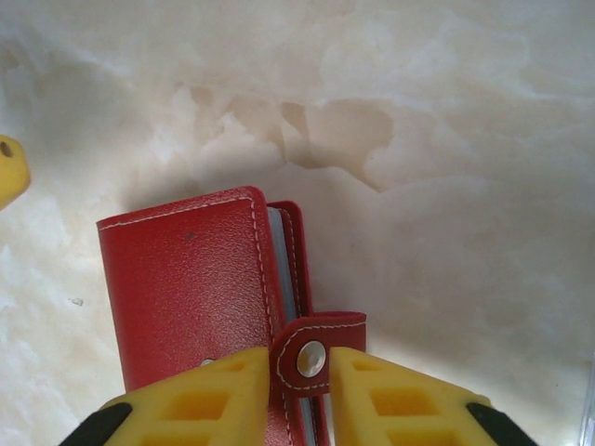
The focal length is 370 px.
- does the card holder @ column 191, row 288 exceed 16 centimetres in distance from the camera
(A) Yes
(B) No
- B
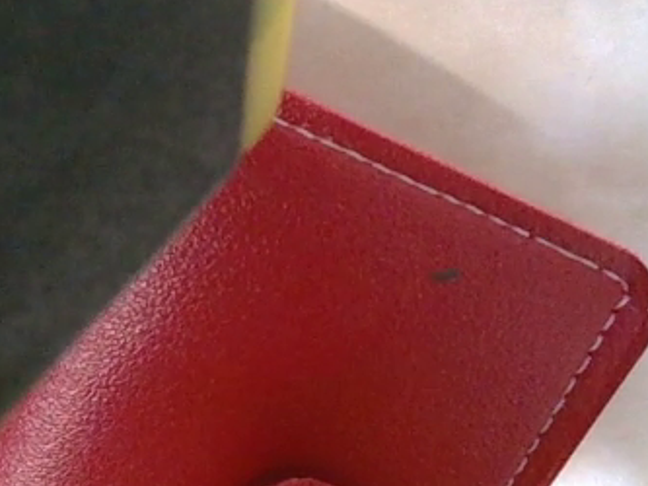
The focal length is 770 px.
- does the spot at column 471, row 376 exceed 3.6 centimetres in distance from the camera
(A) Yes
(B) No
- A
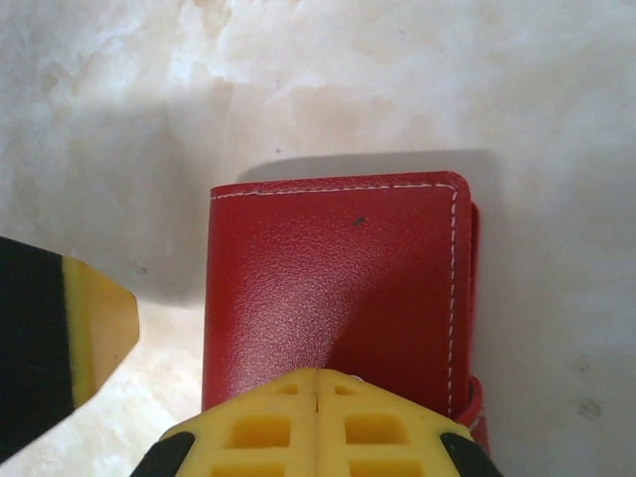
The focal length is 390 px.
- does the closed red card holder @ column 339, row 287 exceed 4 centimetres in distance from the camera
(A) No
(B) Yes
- B
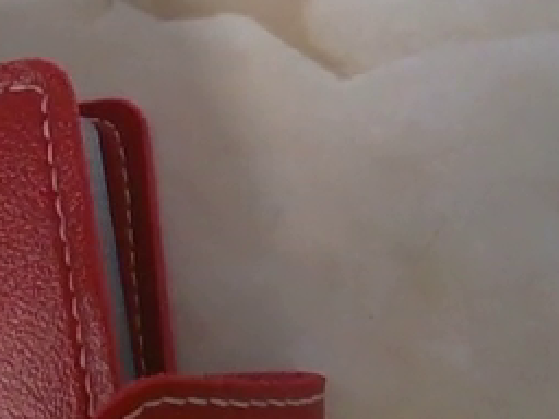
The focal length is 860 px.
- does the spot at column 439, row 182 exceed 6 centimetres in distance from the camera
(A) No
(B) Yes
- B
